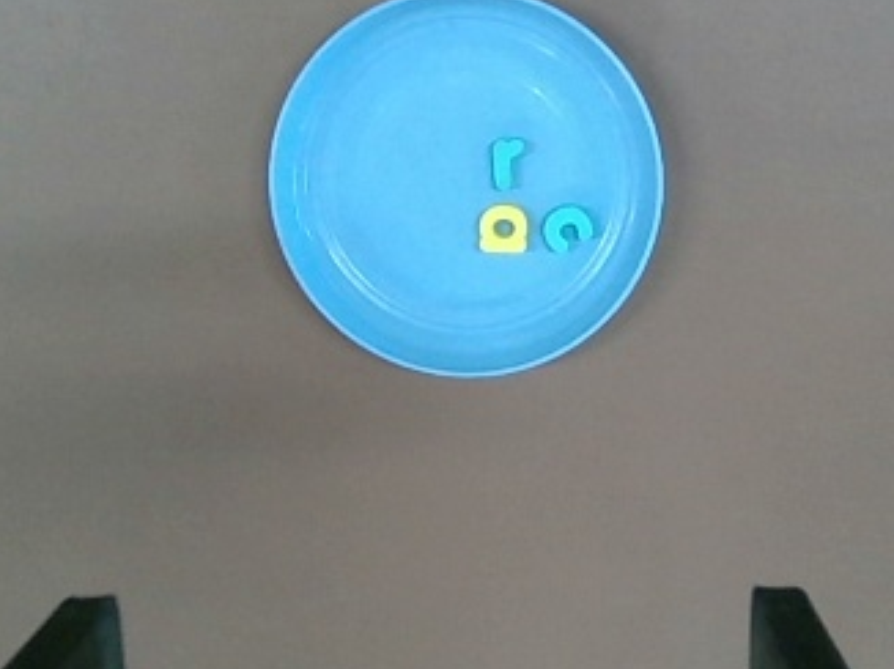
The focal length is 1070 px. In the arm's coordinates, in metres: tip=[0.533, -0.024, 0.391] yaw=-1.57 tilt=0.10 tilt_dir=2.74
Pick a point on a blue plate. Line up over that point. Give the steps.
Blue plate: at (467, 176)
Going straight down, the gripper lands at: (521, 198)
Error right in the image ≈ -0.027 m
Error up in the image ≈ 0.011 m
Image right, in the arm's axes = (cos(yaw), sin(yaw)) = (cos(-1.57), sin(-1.57)) = (0.001, -1.000)
Image up, in the arm's axes = (-sin(yaw), cos(yaw)) = (1.000, 0.001)
Move = error right × image right + error up × image up = -0.027 × (0.001, -1.000) + 0.011 × (1.000, 0.001) = (0.011, 0.027) m
Goal = tip + move = (0.533, -0.024) + (0.011, 0.027) = (0.544, 0.003) m
Length of the move = √(0.011² + 0.027²) = 0.029 m
Lined up already (within 0.02 m)? 0.029 ≥ 0.02, so no
